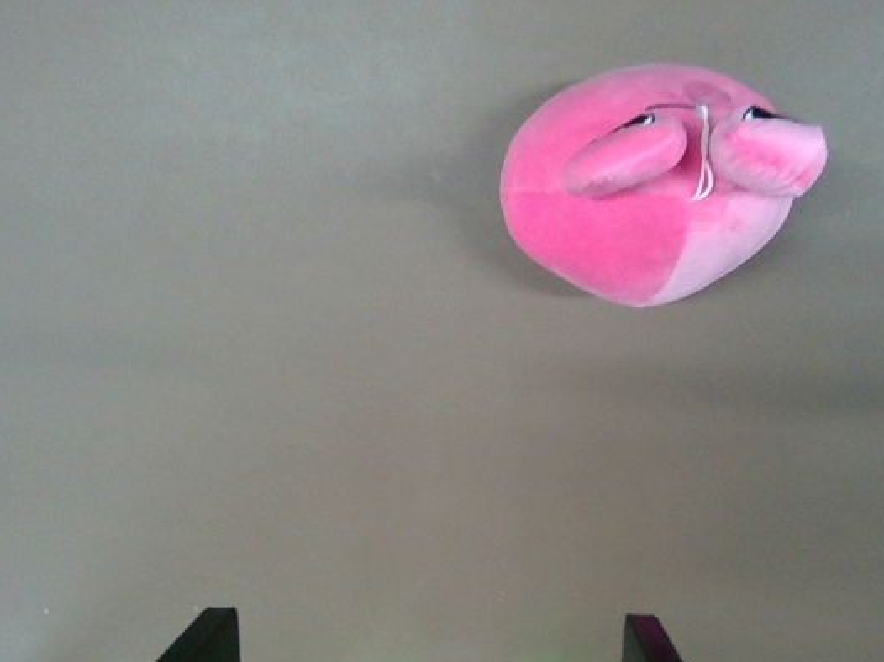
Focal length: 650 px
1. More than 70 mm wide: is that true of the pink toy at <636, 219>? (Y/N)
Y
